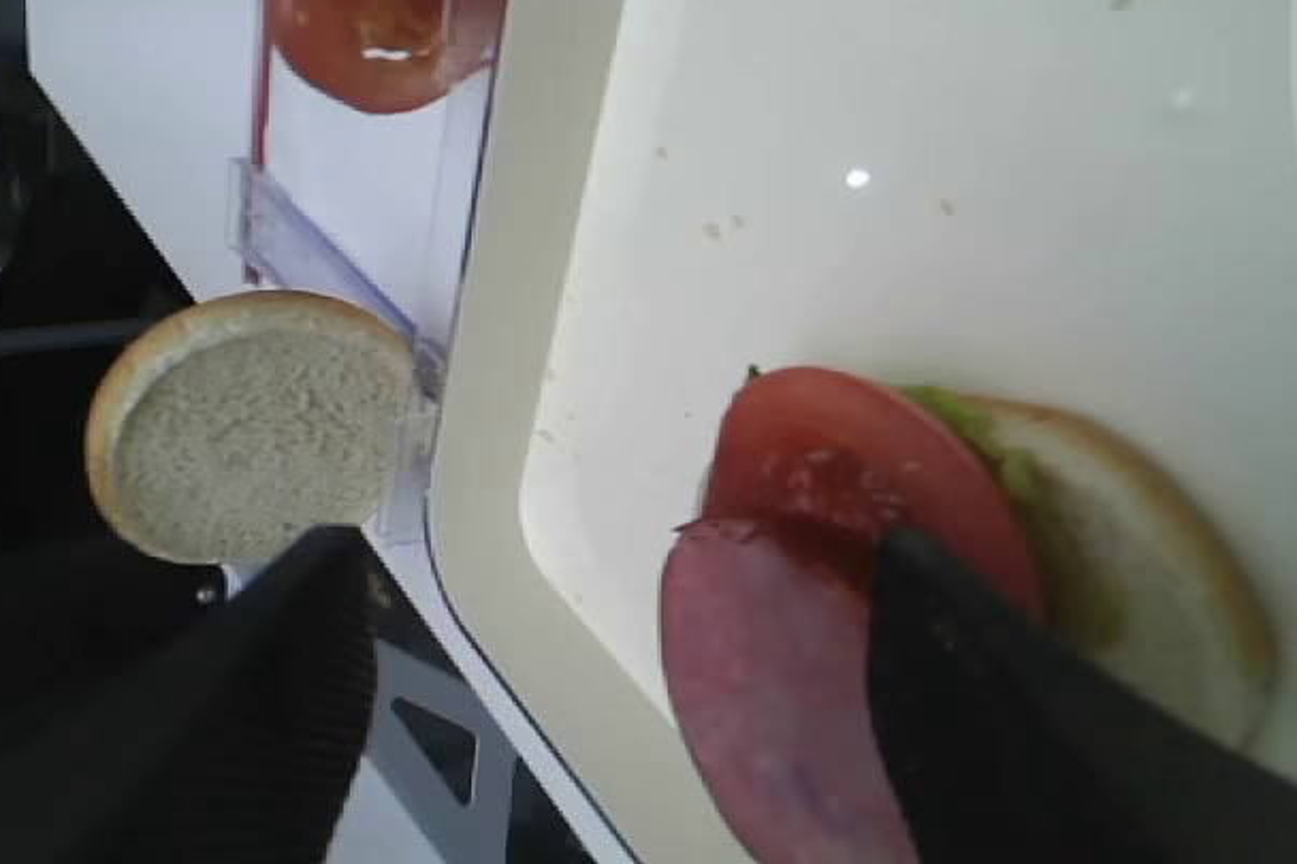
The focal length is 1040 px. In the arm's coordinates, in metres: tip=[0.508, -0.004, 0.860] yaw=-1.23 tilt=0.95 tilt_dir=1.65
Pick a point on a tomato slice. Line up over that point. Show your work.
Tomato slice: pixel (852, 461)
Going straight down, the gripper lands at: (837, 537)
Error right in the image ≈ -0.007 m
Error up in the image ≈ 0.007 m
Image right, in the arm's axes = (cos(yaw), sin(yaw)) = (cos(-1.23), sin(-1.23)) = (0.334, -0.942)
Image up, in the arm's axes = (-sin(yaw), cos(yaw)) = (0.942, 0.334)
Move = error right × image right + error up × image up = -0.007 × (0.334, -0.942) + 0.007 × (0.942, 0.334) = (0.004, 0.009) m
New position = tip + move = (0.508, -0.004) + (0.004, 0.009) = (0.512, 0.005) m
Length of the move = √(0.004² + 0.009²) = 0.010 m
Lined up before the move (within 0.02 m)? 0.010 < 0.02, so yes
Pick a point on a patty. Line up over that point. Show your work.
Patty: pixel (777, 696)
Going straight down, the gripper lands at: (837, 537)
Error right in the image ≈ -0.010 m
Error up in the image ≈ -0.028 m
Image right, in the arm's axes = (cos(yaw), sin(yaw)) = (cos(-1.23), sin(-1.23)) = (0.334, -0.942)
Image up, in the arm's axes = (-sin(yaw), cos(yaw)) = (0.942, 0.334)
Move = error right × image right + error up × image up = -0.010 × (0.334, -0.942) + (-0.028) × (0.942, 0.334) = (-0.030, 0.000) m
New position = tip + move = (0.508, -0.004) + (-0.030, 0.000) = (0.478, -0.004) m
Length of the move = √((-0.030)² + 0.000²) = 0.030 m
Lined up before the move (within 0.02 m)? 0.030 ≥ 0.02, so no
